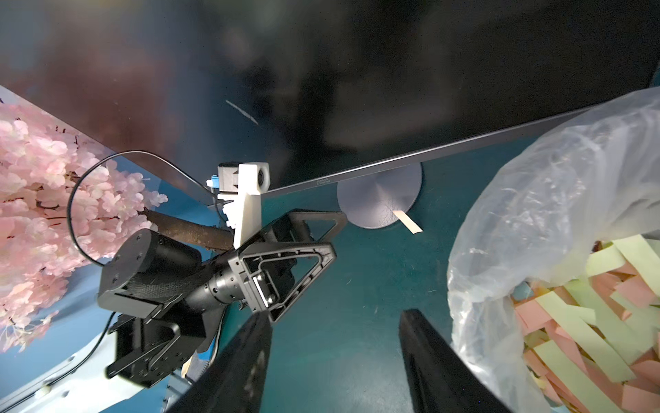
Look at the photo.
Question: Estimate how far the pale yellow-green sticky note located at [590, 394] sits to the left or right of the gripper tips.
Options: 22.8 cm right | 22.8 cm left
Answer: 22.8 cm right

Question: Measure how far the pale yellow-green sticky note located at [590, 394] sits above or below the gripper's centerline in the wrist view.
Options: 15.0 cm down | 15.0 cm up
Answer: 15.0 cm down

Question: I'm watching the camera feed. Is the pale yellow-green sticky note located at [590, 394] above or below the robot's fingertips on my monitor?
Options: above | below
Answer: below

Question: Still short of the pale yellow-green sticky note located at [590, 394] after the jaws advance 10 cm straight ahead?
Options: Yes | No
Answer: No

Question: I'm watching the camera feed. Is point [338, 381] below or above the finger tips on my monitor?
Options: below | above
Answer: below

